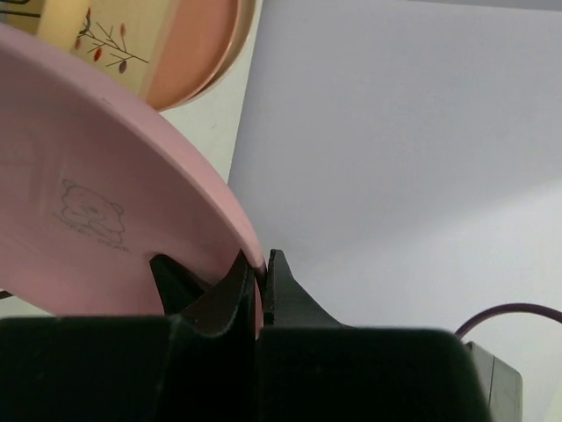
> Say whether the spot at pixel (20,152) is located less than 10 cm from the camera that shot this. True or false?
False.
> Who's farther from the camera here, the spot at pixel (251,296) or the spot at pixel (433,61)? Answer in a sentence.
The spot at pixel (433,61) is more distant.
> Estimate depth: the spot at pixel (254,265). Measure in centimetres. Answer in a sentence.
I'd say 12.0 cm.
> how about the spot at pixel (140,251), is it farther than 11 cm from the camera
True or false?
True.
